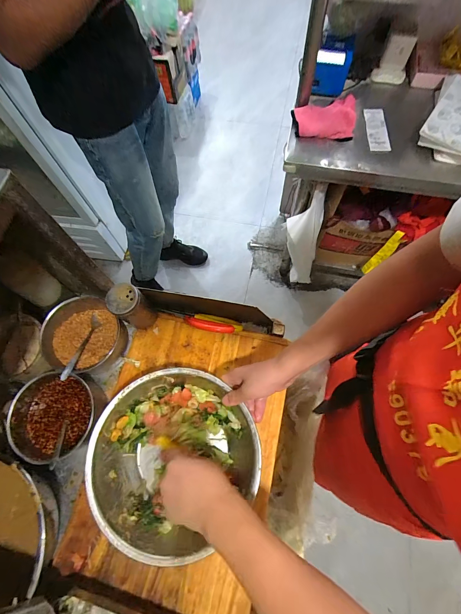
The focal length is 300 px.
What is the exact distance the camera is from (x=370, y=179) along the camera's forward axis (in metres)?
0.808

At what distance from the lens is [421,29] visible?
2.664 feet

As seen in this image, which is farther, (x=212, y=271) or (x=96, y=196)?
(x=212, y=271)

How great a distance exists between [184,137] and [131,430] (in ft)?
5.638

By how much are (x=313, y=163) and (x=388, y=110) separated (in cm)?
32.3

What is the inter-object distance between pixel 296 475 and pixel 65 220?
1199 millimetres

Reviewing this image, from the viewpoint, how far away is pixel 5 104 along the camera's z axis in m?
0.753

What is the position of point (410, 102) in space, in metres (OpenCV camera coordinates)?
(0.536, -0.608, 0.887)

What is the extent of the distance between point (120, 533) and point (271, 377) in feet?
1.057

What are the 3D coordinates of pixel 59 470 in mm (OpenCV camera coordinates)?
(-326, 311, 568)

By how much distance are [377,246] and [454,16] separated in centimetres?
67.8

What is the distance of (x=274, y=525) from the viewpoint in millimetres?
651

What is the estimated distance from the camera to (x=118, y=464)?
0.530 m

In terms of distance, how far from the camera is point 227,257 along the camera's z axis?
161.1 centimetres

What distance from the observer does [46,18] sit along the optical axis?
20.33 inches

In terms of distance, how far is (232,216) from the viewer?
1698mm

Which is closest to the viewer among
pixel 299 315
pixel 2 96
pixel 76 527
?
pixel 76 527

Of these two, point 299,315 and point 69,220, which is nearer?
point 69,220

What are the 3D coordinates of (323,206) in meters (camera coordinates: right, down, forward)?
(0.328, -0.355, 1.057)

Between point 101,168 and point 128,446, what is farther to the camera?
point 101,168

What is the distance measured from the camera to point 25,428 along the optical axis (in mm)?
551

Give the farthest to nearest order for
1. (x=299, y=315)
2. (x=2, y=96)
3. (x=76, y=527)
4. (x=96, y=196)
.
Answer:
(x=299, y=315) → (x=96, y=196) → (x=2, y=96) → (x=76, y=527)

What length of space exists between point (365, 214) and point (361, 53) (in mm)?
472
